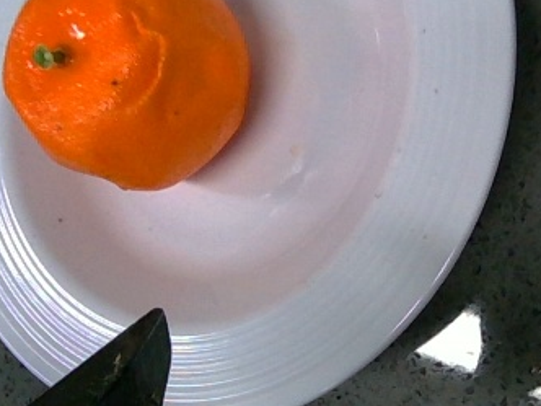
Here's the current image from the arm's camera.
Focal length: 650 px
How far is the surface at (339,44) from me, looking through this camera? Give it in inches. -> About 8.4 in.
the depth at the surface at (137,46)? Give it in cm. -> Its depth is about 19.0 cm.
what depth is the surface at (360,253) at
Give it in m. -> It's 0.179 m away.
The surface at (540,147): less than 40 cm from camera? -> yes
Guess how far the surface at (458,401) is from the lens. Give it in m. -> Somewhere near 0.193 m.
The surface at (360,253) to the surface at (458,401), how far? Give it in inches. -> They're about 2.3 in apart.
